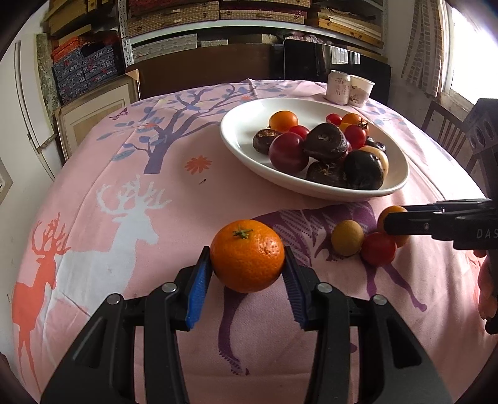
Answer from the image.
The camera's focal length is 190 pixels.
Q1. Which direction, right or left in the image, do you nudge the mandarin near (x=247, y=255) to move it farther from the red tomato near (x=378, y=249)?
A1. left

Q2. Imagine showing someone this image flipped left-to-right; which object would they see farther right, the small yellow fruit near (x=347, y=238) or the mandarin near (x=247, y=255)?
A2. the mandarin

